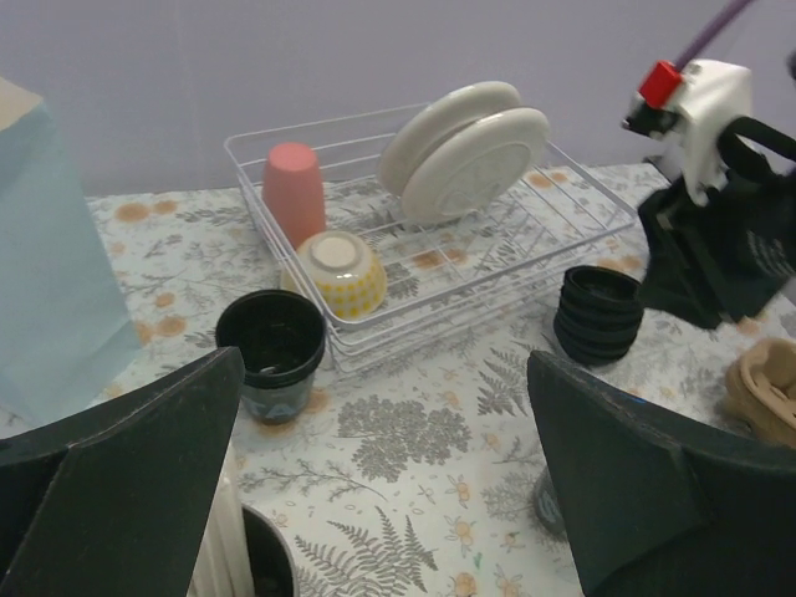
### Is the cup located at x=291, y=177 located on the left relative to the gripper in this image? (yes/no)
yes

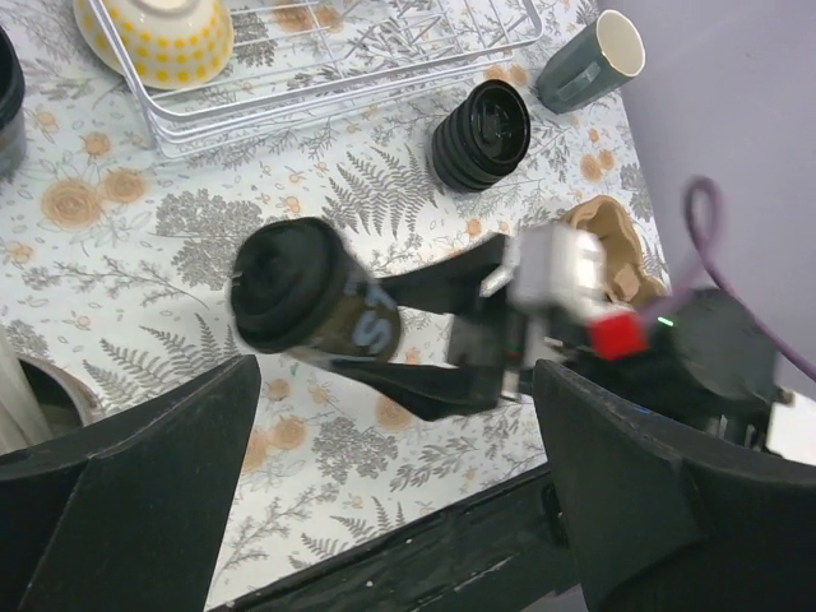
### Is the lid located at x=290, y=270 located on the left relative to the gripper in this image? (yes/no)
yes

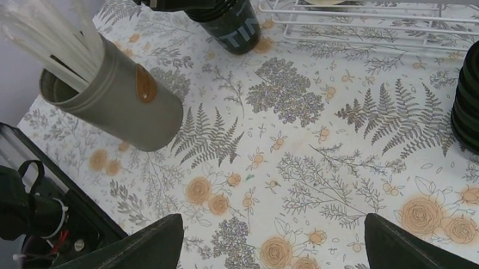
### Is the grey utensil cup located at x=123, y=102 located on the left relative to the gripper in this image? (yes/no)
yes

